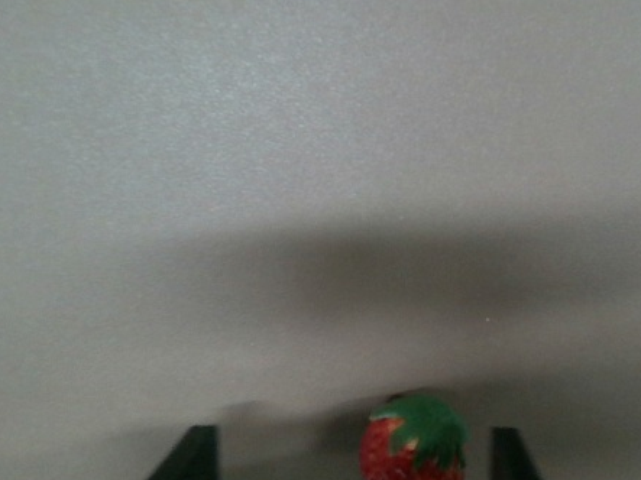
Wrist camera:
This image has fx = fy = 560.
Is the strawberry at <411, 461> right of the gripper or left of it?
That's right.

